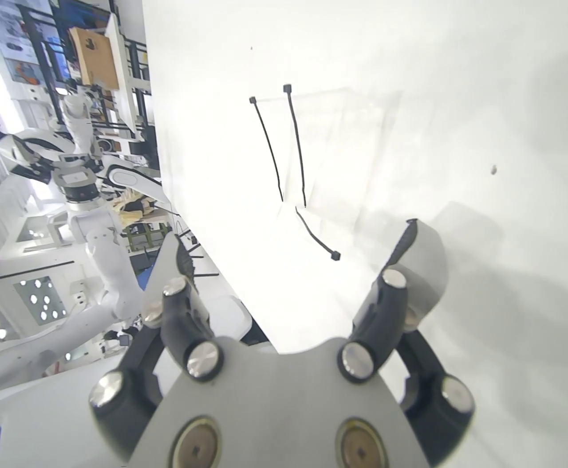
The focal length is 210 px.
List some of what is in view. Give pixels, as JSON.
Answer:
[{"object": "clear stand", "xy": [350, 146]}]

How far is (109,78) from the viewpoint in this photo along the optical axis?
4.236ft

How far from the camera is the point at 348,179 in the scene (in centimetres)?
15.7

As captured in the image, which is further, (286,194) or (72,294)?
(72,294)

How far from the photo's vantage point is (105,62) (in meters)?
1.25

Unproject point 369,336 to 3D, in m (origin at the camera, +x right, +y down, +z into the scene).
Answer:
(0.026, 0.035, 0.062)

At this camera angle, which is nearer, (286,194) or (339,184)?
(339,184)

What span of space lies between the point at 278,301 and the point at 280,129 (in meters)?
0.20

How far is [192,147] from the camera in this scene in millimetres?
405

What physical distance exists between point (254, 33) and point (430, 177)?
8.70 inches

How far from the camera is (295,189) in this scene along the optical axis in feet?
0.66

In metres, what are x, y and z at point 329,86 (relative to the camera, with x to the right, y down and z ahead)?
(0.033, -0.107, 0.154)

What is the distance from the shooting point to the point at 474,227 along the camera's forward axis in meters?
0.11

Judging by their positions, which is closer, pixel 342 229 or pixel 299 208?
pixel 342 229

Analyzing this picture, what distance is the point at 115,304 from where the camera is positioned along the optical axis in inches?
24.36

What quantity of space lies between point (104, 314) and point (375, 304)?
84.7 cm

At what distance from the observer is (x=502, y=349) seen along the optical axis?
10.6cm

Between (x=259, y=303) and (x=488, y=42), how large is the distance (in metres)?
0.32
